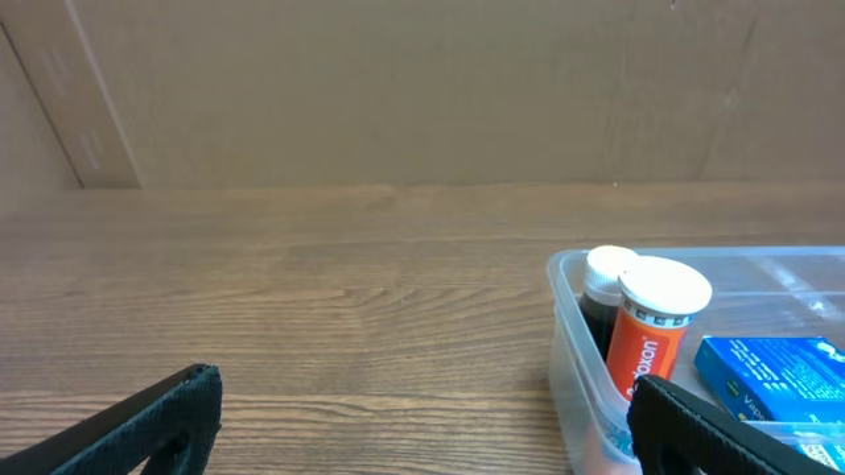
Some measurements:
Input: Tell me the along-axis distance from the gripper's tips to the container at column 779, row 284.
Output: Measured along the approach axis, the fingertips are short of the container at column 779, row 284 by 0.165 metres.
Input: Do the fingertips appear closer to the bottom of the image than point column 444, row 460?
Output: No.
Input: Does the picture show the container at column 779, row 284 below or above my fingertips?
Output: In the picture, the container at column 779, row 284 is above the fingertips.
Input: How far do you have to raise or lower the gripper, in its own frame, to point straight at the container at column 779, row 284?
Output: The TCP, moving up or down in the tool frame to center on the container at column 779, row 284, needs to go 0.076 metres down.
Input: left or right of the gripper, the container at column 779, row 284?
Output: Compared with the jaws, the container at column 779, row 284 is off to the right.
